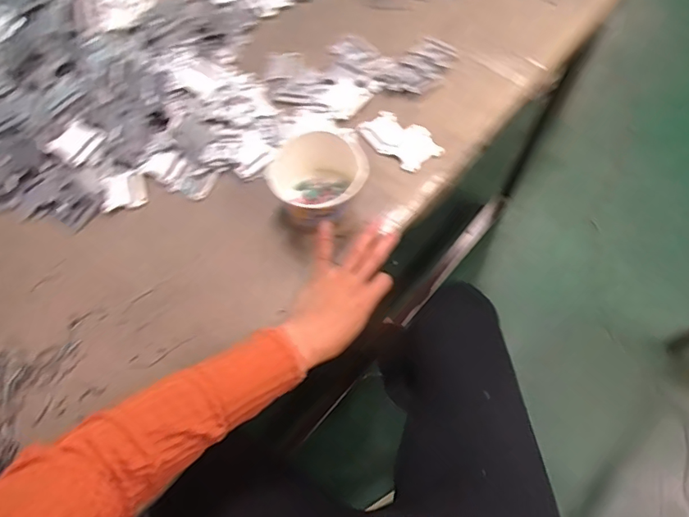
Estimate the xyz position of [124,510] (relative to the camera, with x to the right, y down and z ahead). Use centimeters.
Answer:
(-16.8, 19.2, 38.7)

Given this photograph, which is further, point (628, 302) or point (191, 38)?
point (628, 302)

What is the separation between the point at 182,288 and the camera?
0.55 m

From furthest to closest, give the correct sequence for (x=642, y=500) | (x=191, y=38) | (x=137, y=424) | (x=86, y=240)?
(x=642, y=500)
(x=191, y=38)
(x=86, y=240)
(x=137, y=424)

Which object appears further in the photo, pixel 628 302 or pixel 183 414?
pixel 628 302

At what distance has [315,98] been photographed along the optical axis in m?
0.64

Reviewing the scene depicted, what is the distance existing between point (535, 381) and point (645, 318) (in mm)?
317

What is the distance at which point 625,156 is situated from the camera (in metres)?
1.67

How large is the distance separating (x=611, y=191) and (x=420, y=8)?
3.764 feet

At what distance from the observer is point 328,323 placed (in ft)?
1.62

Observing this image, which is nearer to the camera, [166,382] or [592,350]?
[166,382]

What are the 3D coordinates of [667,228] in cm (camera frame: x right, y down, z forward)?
(96.6, -9.0, 151.6)

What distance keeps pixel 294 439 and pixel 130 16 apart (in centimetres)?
84.1

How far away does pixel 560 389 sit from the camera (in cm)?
124.4

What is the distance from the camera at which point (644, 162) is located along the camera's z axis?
1.67 m

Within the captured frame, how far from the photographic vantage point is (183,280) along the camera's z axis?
0.55 meters

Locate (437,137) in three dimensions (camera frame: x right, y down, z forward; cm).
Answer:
(11.2, -14.5, 60.8)

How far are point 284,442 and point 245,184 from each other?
681 millimetres

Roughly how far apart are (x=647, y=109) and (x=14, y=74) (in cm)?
181.3

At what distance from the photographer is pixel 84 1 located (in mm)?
637

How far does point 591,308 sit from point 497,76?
2.891 feet

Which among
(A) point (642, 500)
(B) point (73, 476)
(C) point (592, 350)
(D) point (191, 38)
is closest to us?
(B) point (73, 476)

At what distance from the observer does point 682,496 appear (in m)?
1.11
